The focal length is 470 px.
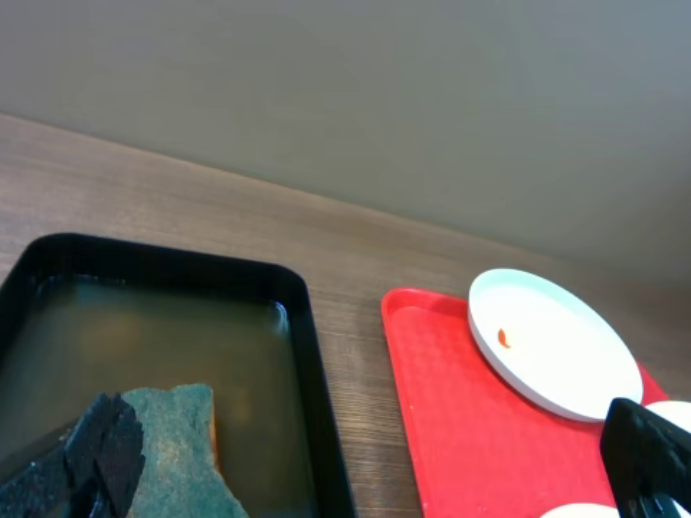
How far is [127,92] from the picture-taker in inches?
21.09

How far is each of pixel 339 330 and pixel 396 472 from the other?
133 millimetres

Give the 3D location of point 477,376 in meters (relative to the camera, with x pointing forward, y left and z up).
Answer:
(0.399, -0.115, -0.102)

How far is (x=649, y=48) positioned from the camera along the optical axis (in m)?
0.561

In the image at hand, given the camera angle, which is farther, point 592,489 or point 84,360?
point 592,489

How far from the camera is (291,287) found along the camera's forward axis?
0.370m

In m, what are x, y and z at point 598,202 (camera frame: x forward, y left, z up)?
(0.679, -0.380, 0.085)

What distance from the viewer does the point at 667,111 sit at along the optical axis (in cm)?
60.9

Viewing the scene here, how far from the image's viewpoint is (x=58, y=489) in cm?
7.5

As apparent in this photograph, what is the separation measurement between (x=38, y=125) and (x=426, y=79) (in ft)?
1.453

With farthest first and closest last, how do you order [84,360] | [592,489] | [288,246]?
[288,246] → [592,489] → [84,360]

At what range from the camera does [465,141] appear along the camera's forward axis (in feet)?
1.990

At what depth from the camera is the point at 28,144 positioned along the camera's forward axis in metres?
0.491

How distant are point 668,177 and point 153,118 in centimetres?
71.6

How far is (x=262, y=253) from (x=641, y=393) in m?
0.378

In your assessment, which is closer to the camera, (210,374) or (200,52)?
(210,374)

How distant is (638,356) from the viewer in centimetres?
53.2

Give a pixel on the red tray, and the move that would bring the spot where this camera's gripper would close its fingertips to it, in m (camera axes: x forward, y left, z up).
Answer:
(471, 430), offset (0.247, -0.090, -0.094)
